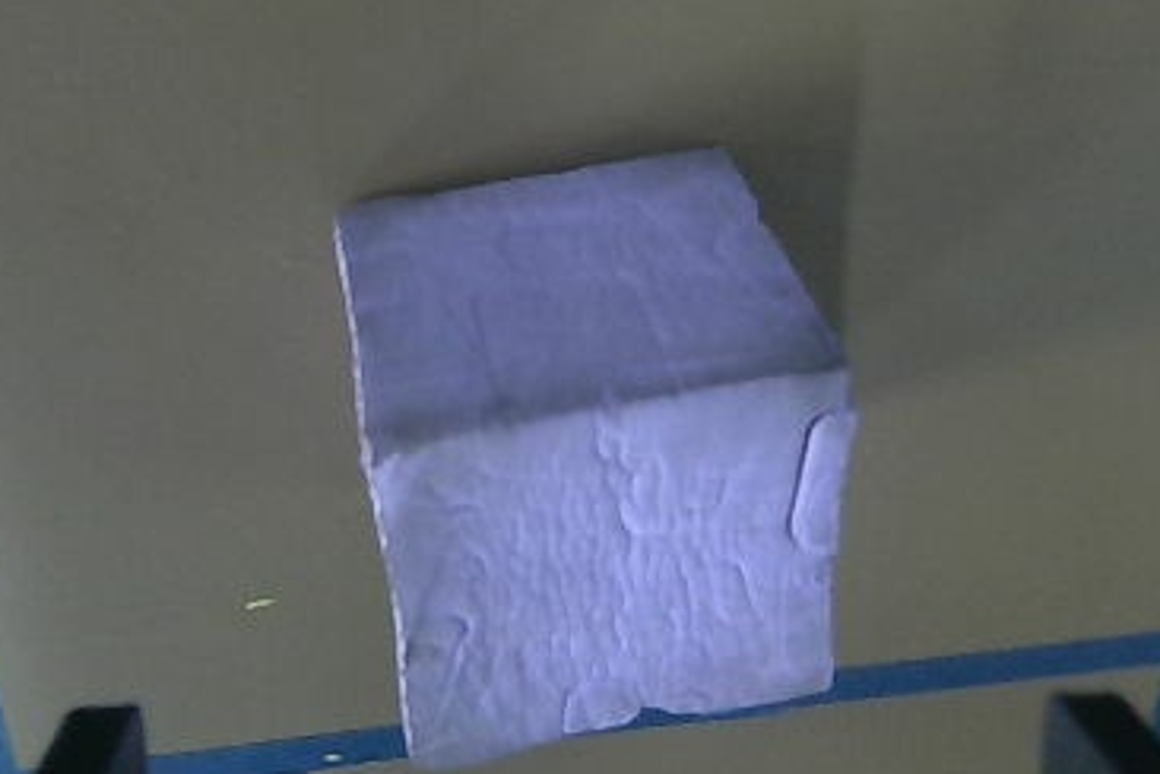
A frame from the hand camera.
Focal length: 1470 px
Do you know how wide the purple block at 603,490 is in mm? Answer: 59 millimeters.
